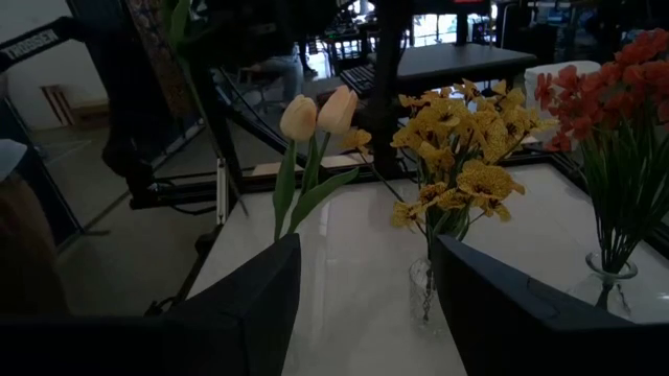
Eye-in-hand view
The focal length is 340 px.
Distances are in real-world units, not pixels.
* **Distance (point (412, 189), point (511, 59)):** 26in
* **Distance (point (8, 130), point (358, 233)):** 98in
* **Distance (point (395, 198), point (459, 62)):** 26in
